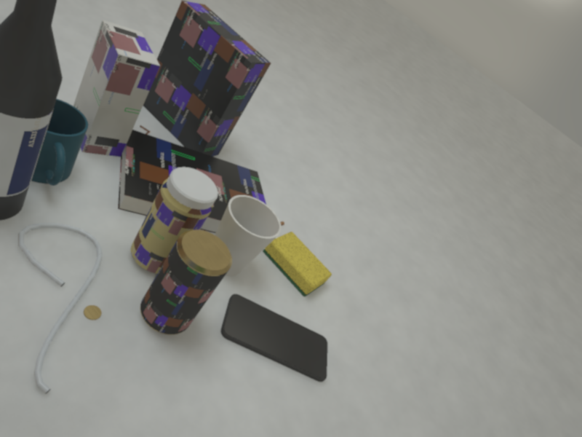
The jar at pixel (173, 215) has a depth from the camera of twenty-two inches.
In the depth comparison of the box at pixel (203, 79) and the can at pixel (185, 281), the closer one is the can.
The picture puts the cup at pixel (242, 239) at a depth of twenty-five inches.
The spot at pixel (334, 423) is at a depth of twenty-four inches.
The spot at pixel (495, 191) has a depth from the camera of seventy-one inches.
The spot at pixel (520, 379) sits thirty-six inches from the camera.
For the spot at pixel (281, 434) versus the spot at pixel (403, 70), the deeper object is the spot at pixel (403, 70).
